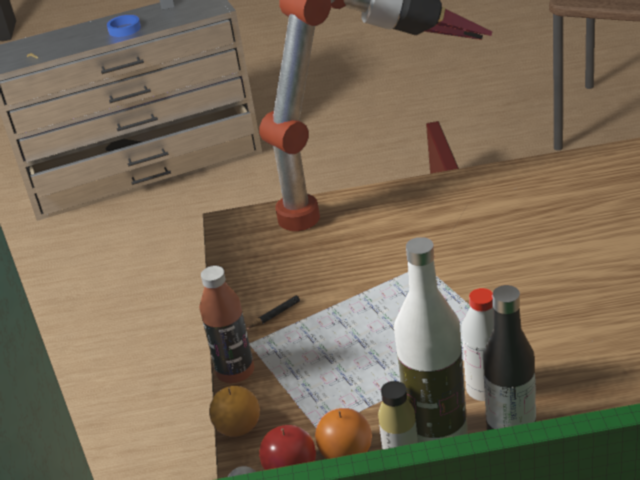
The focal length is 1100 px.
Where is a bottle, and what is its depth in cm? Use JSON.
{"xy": [225, 328], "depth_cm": 144.4}
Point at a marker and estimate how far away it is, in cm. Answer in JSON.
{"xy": [276, 311], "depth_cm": 159.9}
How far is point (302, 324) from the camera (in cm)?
158.3
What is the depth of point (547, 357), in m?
1.462
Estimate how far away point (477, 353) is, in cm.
136.6
